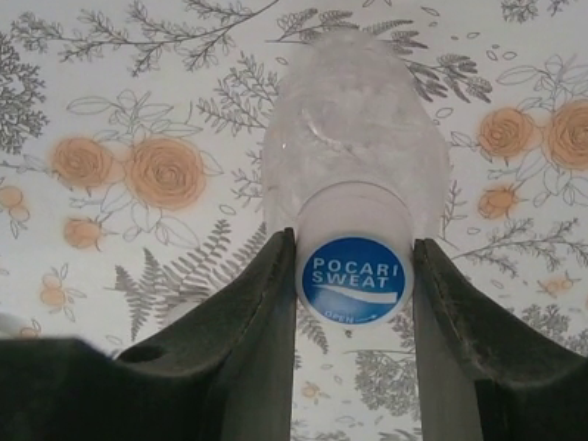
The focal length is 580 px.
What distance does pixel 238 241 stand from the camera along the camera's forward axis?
32.0 centimetres

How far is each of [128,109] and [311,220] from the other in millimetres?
181

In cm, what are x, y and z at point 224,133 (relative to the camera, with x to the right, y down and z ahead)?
(-3.4, -4.4, 29.3)

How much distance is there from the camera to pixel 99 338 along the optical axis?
35.1 centimetres

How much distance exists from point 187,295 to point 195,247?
3.1cm

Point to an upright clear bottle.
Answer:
(351, 139)

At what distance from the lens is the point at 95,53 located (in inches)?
10.96

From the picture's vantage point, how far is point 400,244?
0.136 m

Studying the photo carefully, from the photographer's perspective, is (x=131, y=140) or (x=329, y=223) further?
(x=131, y=140)

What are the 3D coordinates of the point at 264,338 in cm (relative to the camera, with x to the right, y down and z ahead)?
(-0.4, 1.6, 8.4)

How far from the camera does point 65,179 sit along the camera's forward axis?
30.8cm

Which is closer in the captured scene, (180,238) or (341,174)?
(341,174)

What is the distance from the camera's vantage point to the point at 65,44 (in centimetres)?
27.7

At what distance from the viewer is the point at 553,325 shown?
1.108ft

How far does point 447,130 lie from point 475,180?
0.033 meters

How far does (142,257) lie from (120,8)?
13.0 centimetres

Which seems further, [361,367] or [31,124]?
[361,367]

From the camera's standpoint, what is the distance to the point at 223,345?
8.3cm
